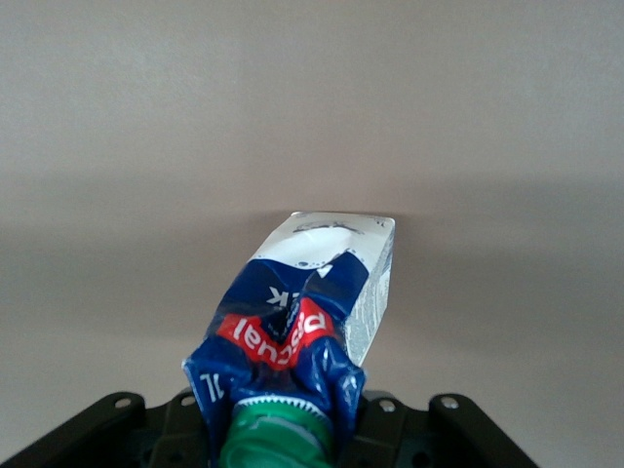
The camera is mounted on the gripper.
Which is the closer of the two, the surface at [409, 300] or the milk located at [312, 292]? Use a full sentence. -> Comparing the surface at [409, 300] with the milk located at [312, 292], the nearer to the camera is the milk located at [312, 292].
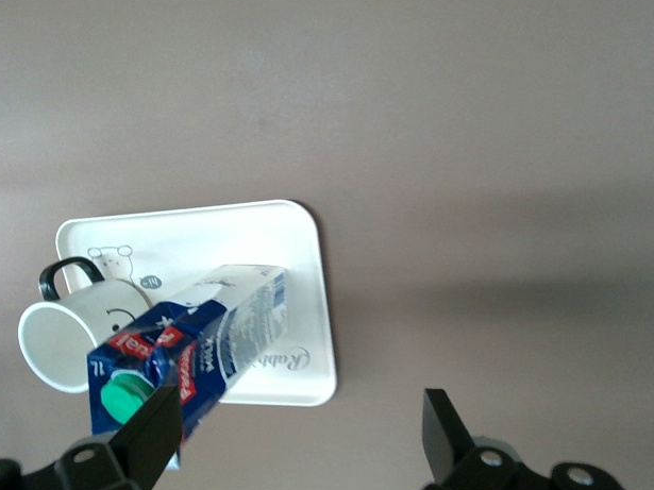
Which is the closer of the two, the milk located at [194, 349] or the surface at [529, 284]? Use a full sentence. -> Comparing the milk located at [194, 349] with the surface at [529, 284], the nearer to the camera is the milk located at [194, 349].
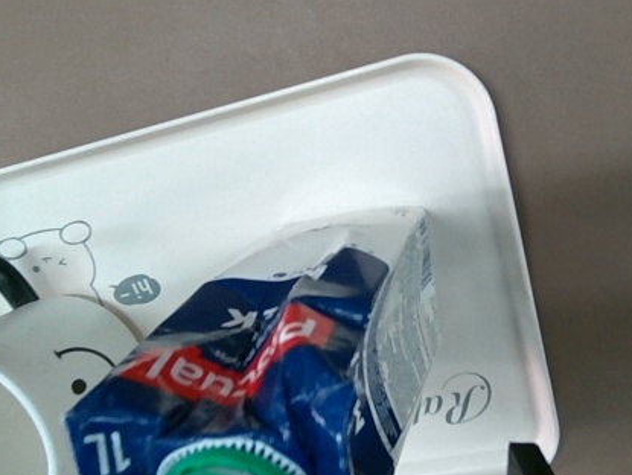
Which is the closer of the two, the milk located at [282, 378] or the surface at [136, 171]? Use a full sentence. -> Comparing the milk located at [282, 378] with the surface at [136, 171], the nearer to the camera is the milk located at [282, 378].
